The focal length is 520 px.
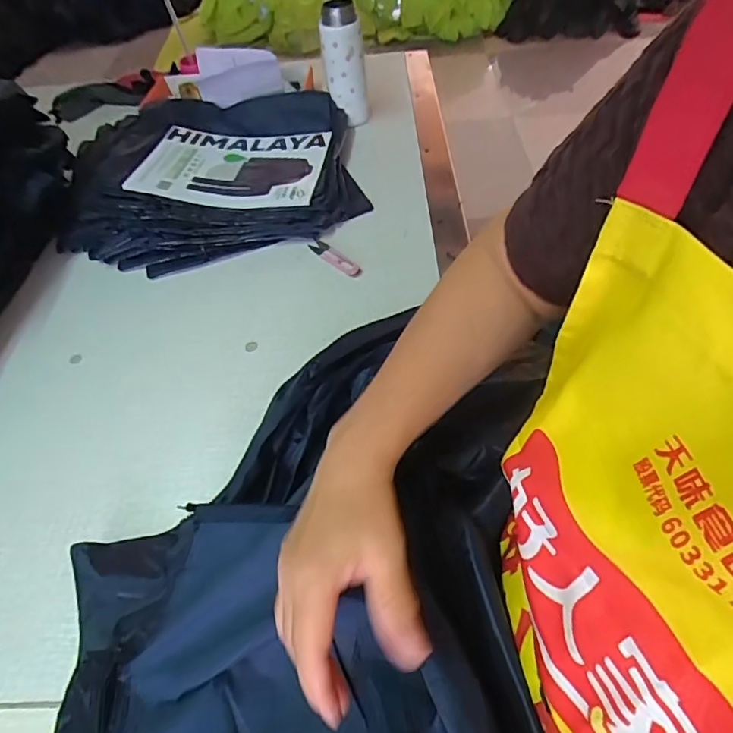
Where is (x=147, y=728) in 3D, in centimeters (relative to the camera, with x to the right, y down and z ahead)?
(-15.1, 24.9, 35.7)

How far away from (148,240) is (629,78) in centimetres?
64.6

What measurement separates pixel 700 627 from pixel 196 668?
328 mm

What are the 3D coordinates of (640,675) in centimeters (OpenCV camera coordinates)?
(10.3, 11.7, 19.6)

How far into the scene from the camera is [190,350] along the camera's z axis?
0.636 meters

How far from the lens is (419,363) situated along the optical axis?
362 mm

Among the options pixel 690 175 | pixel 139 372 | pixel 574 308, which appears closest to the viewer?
pixel 690 175

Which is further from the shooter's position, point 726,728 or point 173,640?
point 173,640

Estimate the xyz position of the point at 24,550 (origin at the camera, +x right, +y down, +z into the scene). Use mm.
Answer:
(-320, 173, 487)

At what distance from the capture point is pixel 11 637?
44.2 centimetres

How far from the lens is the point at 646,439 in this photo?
0.676 feet

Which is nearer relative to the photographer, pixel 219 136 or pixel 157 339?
pixel 157 339

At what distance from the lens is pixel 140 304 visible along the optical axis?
2.246ft

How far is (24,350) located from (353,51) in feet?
2.237

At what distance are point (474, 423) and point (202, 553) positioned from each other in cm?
25.1

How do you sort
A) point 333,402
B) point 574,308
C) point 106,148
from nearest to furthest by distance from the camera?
point 574,308 < point 333,402 < point 106,148

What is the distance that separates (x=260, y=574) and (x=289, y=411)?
14.5 cm

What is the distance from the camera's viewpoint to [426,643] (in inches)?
10.07

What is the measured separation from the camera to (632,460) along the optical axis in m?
0.209

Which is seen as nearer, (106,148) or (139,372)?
(139,372)

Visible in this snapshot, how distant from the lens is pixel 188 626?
38.7 centimetres

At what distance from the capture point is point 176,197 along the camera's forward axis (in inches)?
30.39

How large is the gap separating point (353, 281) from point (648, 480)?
1.723 feet
